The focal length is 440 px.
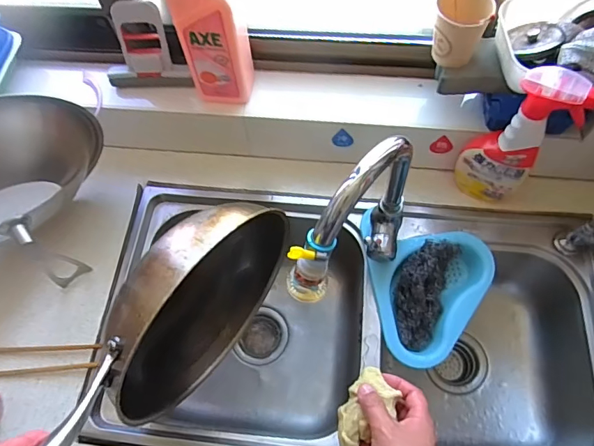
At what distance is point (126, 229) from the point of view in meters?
0.75

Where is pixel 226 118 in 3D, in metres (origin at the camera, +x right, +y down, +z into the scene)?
(-0.126, -0.188, 0.800)

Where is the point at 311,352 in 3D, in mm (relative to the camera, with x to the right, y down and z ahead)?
(28, 243, 837)

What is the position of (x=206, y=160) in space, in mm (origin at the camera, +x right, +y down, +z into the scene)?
(-166, -114, 812)

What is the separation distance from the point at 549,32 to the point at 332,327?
583 millimetres

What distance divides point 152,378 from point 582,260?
2.282ft

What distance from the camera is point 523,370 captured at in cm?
77.8

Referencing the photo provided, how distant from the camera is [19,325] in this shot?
2.250 ft

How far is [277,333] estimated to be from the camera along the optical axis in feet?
2.86

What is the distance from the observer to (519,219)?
0.75 meters

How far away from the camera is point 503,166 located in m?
0.65

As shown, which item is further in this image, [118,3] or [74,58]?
[74,58]

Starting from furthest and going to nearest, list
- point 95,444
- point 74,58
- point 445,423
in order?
point 74,58
point 445,423
point 95,444

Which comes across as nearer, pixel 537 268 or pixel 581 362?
pixel 581 362

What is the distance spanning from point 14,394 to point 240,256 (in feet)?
1.25

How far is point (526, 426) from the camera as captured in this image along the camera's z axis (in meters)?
0.74

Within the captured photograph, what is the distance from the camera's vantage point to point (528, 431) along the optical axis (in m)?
0.74

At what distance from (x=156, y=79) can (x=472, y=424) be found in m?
0.78

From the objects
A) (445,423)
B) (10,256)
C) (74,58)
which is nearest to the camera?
(10,256)

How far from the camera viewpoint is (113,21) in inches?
26.22

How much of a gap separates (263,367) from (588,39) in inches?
27.69

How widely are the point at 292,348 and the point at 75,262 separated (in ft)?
1.35
